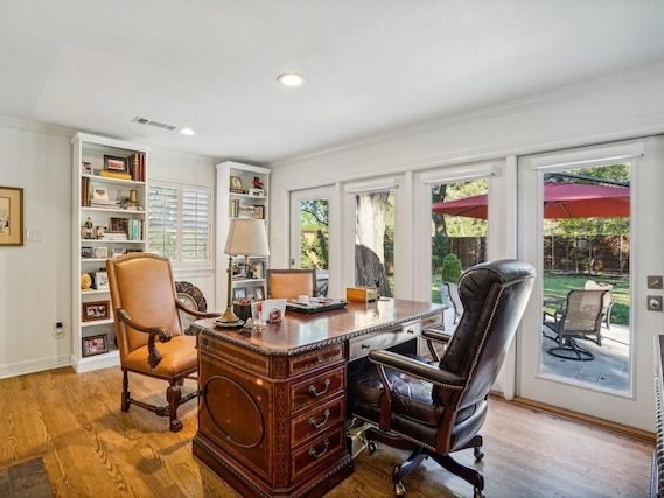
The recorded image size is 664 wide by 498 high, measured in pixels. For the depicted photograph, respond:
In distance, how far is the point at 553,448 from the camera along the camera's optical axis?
2.37 m

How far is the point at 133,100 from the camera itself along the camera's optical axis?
2.98m

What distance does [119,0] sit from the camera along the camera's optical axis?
1787mm

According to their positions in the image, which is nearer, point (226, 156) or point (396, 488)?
point (396, 488)

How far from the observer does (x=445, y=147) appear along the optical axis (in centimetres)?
348

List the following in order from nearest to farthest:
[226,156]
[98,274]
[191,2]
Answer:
[191,2]
[98,274]
[226,156]

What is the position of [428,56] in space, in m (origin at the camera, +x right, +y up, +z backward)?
(0.59, 1.18, -2.34)

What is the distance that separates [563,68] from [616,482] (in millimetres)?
2457

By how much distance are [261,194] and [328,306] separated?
3.03m

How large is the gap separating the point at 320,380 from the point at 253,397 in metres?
0.32

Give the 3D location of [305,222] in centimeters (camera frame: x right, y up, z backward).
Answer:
(-36, 35, -494)

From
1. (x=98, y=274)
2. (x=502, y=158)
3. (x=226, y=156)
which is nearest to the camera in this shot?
(x=502, y=158)

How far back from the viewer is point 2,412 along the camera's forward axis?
8.89 ft

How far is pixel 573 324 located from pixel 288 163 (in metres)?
3.60

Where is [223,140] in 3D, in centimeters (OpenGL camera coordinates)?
(-120, 120, -412)

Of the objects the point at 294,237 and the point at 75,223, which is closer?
the point at 75,223

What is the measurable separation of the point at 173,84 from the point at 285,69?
2.83 ft

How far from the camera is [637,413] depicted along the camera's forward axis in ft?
8.60

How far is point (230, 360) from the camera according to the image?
189 cm

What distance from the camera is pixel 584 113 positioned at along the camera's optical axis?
2.76 metres

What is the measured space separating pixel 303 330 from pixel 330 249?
2585 millimetres

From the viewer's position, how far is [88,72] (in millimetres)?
2508
